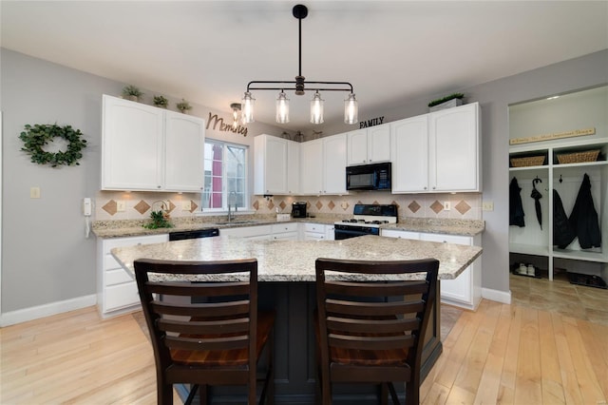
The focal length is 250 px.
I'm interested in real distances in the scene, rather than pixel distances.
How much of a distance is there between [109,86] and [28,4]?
3.85 ft

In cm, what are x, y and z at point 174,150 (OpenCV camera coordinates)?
(-167, -67, 321)

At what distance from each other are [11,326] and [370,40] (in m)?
4.31

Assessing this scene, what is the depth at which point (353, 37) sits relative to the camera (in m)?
2.20

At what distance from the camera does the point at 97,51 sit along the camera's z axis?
2.43m

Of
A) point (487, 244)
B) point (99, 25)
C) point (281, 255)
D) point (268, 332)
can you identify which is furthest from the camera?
point (487, 244)

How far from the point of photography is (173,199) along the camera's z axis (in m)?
3.51

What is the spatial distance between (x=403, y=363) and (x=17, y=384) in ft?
7.98

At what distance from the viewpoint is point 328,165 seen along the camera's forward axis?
4.36 meters

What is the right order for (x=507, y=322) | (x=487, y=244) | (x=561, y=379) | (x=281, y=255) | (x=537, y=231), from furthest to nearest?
(x=537, y=231), (x=487, y=244), (x=507, y=322), (x=561, y=379), (x=281, y=255)

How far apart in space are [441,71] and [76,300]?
482 centimetres

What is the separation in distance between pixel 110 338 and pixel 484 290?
13.2 feet

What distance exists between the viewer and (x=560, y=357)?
191 centimetres

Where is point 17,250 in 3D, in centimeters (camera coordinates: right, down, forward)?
(-284, 48, 247)

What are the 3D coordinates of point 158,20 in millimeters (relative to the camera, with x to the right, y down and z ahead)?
(-1172, -1462, 2004)

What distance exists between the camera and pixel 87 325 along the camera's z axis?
2.43m

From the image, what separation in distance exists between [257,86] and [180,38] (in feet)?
3.24

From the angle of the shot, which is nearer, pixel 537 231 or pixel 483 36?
pixel 483 36

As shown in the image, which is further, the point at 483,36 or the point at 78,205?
the point at 78,205

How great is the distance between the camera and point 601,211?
359cm

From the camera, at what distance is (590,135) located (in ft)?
11.6

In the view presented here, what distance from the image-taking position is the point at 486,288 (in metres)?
3.08
